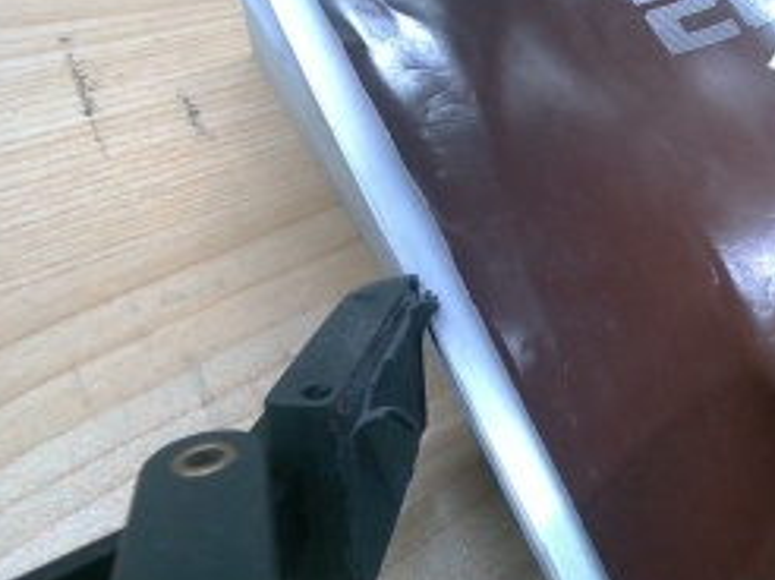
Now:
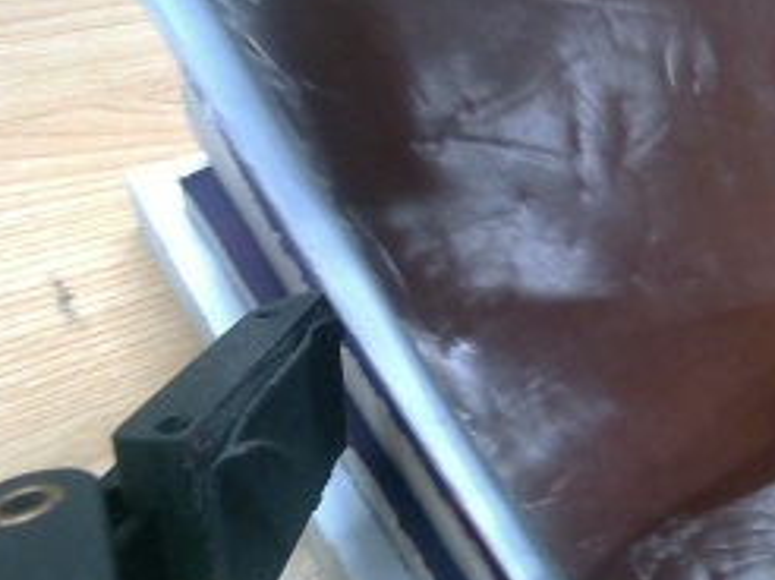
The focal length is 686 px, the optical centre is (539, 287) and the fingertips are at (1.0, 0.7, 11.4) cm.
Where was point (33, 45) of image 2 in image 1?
out of view
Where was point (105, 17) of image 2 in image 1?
out of view
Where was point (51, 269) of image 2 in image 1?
[179, 87]
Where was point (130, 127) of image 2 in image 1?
out of view
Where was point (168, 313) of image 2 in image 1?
[283, 129]
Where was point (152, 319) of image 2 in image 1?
[269, 134]
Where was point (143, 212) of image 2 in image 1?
[258, 30]
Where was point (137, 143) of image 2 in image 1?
out of view
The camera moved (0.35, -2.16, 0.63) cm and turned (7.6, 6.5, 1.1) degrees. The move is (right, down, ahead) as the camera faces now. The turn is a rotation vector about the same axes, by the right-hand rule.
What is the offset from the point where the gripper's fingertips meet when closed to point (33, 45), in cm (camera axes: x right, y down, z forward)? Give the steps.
Same point in image 1: out of view, so can't triangulate
Depth ~ 20.2 cm
Right of the camera ~ -15.1 cm
Down from the camera ~ -7.2 cm
From the fingertips = (right, down, depth) - fingertips = (-15.1, -7.2, 20.2) - (1.0, 0.7, 11.4) = (-16.1, -7.9, 8.8) cm
Is that point where the fingertips would close? no
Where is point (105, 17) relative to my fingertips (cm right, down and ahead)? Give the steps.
Same point in image 1: out of view, so can't triangulate
Depth ~ 21.8 cm
Right of the camera ~ -14.0 cm
Down from the camera ~ -8.7 cm
From the fingertips = (right, down, depth) - fingertips = (-14.0, -8.7, 21.8) - (1.0, 0.7, 11.4) = (-15.0, -9.4, 10.4) cm
Is that point where the fingertips would close? no
